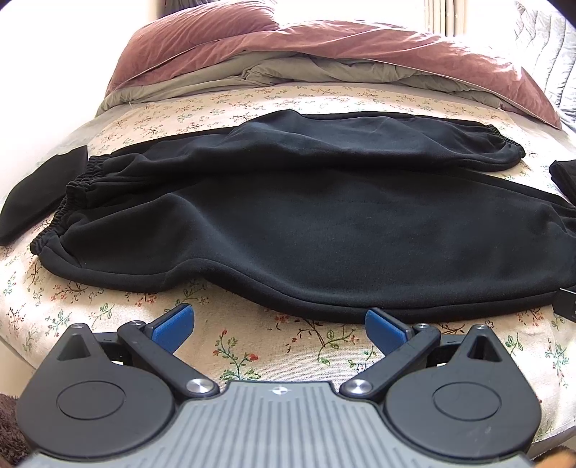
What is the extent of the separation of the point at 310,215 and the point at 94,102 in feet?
6.034

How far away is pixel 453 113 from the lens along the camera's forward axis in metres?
0.497

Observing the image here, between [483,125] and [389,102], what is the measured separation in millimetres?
231

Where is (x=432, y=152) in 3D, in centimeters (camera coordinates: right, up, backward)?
(20.3, 12.6, -29.8)

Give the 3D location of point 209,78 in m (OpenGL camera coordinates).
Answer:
(-0.219, 0.526, -0.698)

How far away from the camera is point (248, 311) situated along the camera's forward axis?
21.0cm

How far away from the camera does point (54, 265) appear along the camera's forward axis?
0.807 feet

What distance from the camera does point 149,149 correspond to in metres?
0.434

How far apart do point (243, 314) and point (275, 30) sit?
838mm

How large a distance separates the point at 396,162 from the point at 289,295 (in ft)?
0.736

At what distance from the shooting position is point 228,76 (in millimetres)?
692

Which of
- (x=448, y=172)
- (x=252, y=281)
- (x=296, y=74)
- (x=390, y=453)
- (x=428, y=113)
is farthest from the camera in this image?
(x=296, y=74)

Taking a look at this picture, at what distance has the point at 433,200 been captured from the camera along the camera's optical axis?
27.0 centimetres

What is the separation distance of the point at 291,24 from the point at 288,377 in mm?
905

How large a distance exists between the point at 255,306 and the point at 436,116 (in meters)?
0.571

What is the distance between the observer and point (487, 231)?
0.231 metres

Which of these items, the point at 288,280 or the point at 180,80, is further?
the point at 180,80

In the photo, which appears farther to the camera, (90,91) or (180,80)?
(90,91)

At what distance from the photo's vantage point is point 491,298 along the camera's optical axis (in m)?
0.178

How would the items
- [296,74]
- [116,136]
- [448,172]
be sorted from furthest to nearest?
1. [296,74]
2. [116,136]
3. [448,172]

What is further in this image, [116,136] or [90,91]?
[90,91]

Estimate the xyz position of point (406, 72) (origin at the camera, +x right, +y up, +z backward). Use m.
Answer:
(0.374, 0.511, -0.601)

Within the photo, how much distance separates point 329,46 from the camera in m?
0.589
